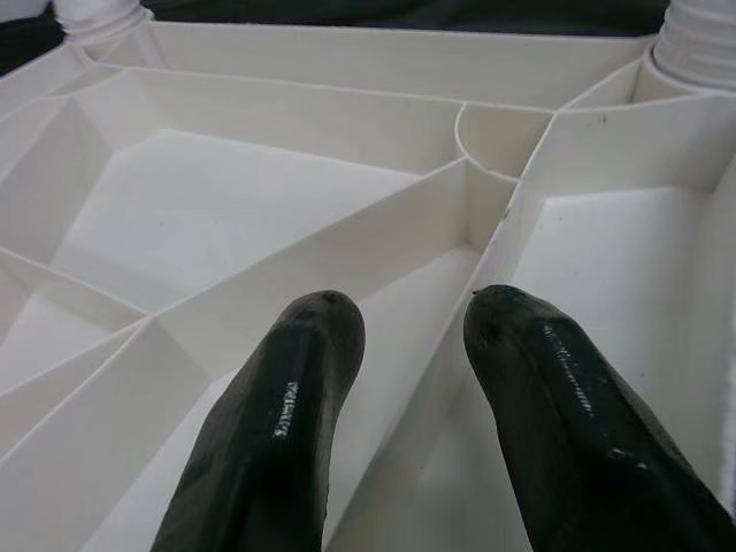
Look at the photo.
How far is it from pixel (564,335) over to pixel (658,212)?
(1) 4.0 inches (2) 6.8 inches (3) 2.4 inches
(1)
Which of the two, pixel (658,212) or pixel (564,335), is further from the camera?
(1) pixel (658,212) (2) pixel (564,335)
(1)
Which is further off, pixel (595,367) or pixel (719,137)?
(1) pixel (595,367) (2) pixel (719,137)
(2)
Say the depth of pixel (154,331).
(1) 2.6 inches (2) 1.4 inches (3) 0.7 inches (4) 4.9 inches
(4)
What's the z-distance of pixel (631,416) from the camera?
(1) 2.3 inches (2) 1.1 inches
(1)
